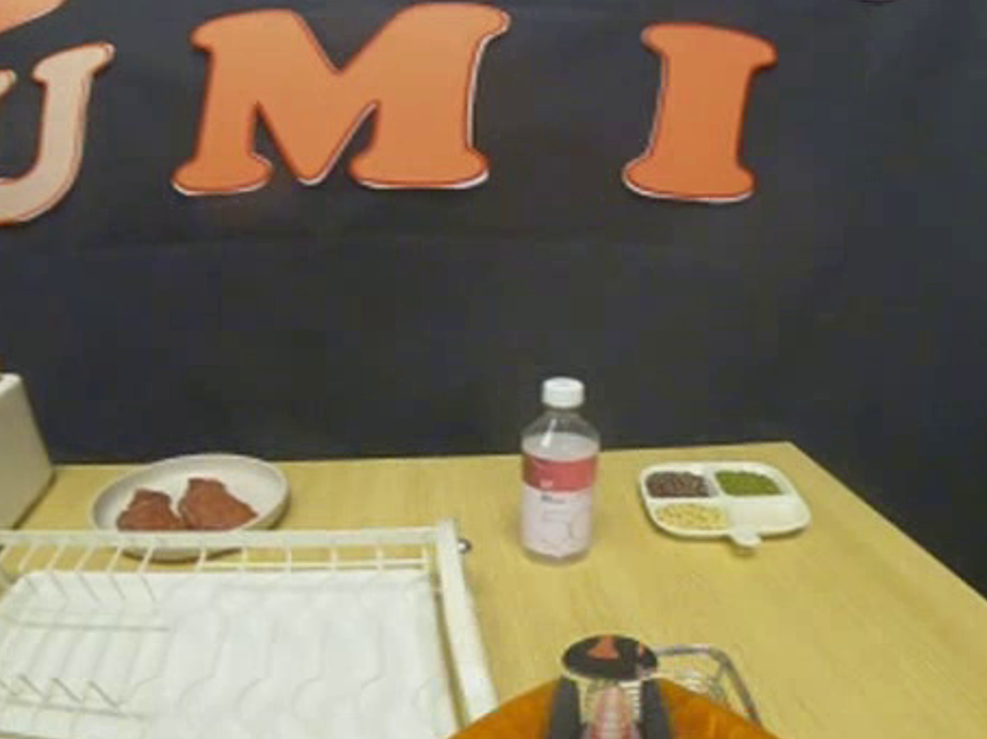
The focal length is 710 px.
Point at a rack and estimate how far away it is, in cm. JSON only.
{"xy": [179, 648], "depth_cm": 43.7}
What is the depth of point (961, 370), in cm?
94.4
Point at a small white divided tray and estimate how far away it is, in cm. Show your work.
Location: (768, 511)
Endpoints: (642, 499), (803, 499)
Size in pixels = 803 - 642 = 161 px
Physical size ≈ 16.9 cm
Distance = focal length · physical size / size in pixels = 710 · 16.9 / 161 = 74.5 cm
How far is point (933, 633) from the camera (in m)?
0.530
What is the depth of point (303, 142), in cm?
67.0
